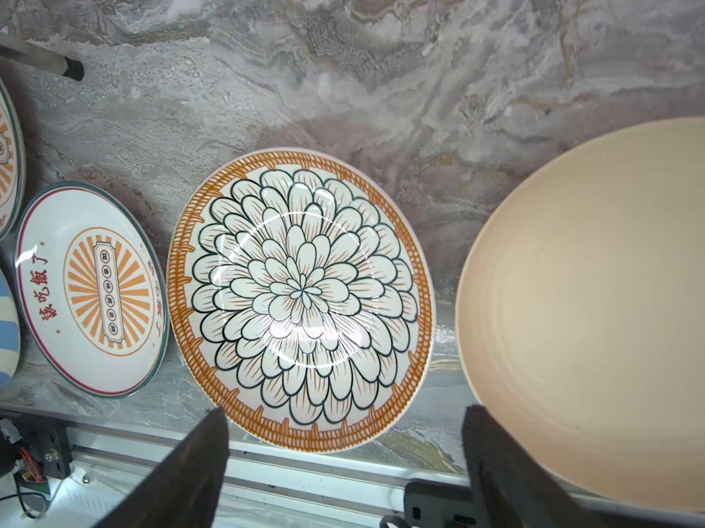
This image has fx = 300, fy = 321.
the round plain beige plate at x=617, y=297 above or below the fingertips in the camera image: above
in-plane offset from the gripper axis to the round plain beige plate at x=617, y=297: 17 centimetres right and 2 centimetres down
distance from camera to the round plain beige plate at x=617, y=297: 19 centimetres
